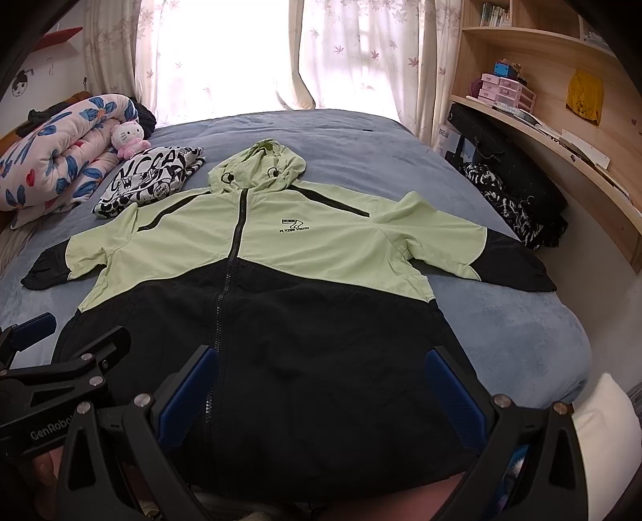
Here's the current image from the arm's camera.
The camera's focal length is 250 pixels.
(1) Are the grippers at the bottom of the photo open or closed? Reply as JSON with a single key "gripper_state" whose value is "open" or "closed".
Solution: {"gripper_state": "open"}
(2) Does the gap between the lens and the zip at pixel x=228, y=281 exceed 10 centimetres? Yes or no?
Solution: yes
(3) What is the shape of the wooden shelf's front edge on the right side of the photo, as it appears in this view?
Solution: Curved, like an arc
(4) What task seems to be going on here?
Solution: Folding a jacket
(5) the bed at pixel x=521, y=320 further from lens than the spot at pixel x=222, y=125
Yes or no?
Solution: no
